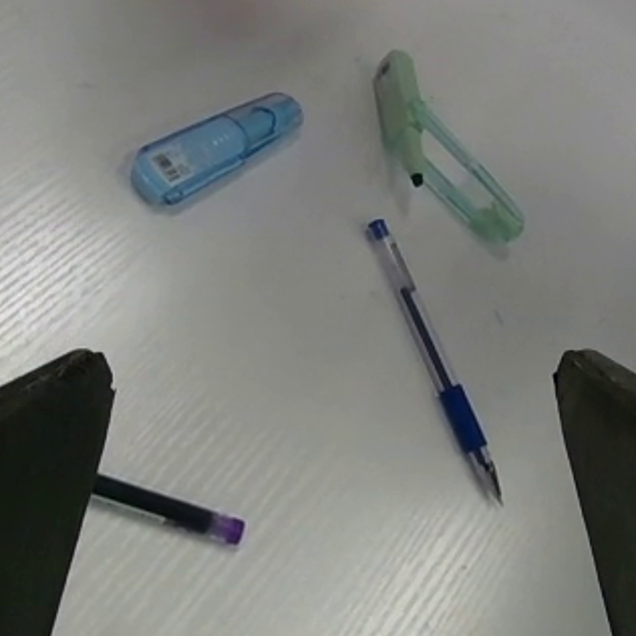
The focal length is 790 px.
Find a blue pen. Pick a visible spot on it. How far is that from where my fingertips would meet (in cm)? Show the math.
Where the fingertips would meet: at (330, 365), depth ≈ 14.9 cm
Blue pen: at (451, 393), depth ≈ 34.6 cm
Forward = object depth - fingertip depth = 34.6 - 14.9 = 19.7 cm
Right of the fingertips ≈ 4.5 cm
Down from the fingertips ≈ 3.4 cm
Straight-line distance = sqrt(forward^2 + right^2 + down^2) = sqrt(19.7^2 + 4.5^2 + 3.4^2) = 20.5 cm
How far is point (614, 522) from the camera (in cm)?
11.7
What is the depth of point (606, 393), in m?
0.121
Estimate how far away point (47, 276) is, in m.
0.299
